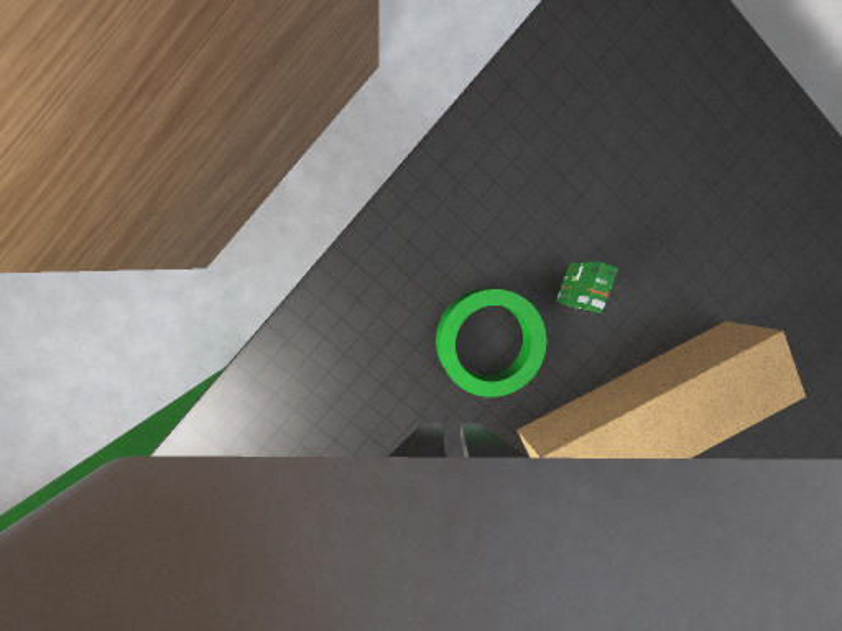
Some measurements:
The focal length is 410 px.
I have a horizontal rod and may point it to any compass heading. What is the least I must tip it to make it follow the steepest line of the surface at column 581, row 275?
90 degrees
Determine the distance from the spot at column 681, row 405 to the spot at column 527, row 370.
14cm
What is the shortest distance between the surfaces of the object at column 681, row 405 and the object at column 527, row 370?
5cm
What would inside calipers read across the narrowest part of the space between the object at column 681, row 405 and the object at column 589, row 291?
10cm
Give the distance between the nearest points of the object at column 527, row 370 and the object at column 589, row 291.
3cm
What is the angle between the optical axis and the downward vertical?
9 degrees
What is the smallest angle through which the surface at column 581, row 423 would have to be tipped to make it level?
90 degrees
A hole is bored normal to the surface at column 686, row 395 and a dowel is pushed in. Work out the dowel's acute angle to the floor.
89 degrees
